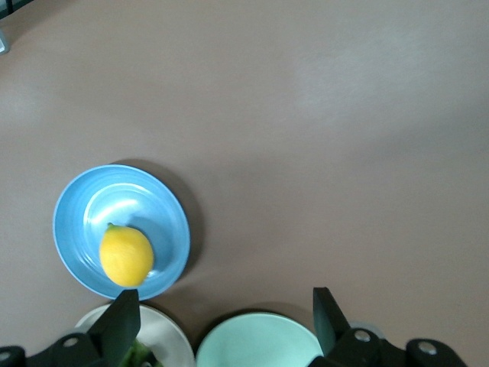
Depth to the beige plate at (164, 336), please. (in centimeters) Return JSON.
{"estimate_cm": 44.8}

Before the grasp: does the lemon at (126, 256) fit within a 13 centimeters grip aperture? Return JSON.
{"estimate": true}

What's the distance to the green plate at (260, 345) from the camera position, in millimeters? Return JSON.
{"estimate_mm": 442}

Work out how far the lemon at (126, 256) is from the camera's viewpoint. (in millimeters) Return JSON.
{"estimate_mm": 378}

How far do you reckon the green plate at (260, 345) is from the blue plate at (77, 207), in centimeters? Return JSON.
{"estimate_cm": 33.6}

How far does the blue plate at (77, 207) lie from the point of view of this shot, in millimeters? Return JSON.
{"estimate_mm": 422}

